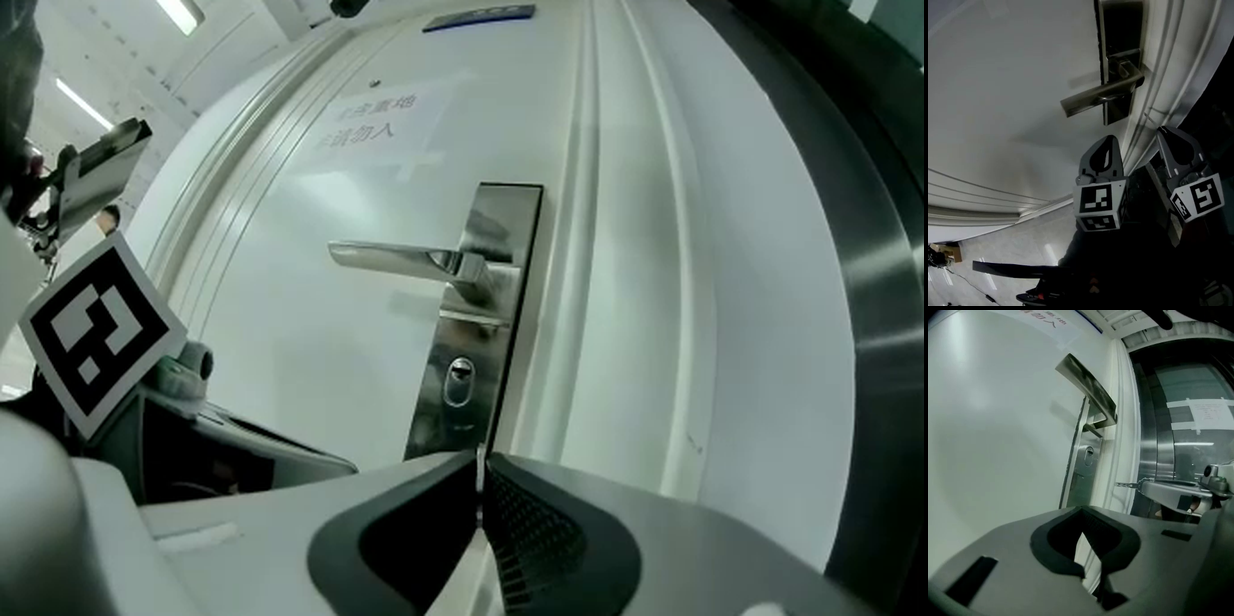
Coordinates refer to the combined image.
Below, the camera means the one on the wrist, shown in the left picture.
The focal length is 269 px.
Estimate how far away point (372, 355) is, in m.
0.24
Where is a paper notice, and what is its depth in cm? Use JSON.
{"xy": [363, 120], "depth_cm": 38.3}
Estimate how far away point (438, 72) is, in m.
0.39
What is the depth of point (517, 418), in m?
0.20
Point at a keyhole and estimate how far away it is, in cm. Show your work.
Location: (458, 384)
Edge pixels: (455, 405), (463, 357)
Span in pixels = sqrt((463 - 455)**2 + (405 - 357)**2) = 49 px
Real span ~ 3.8 cm
Distance = focal length * real span / span in pixels = 269 * 3.8 / 49 = 20.9 cm
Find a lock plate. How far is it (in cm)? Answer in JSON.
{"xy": [470, 326], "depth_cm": 22.0}
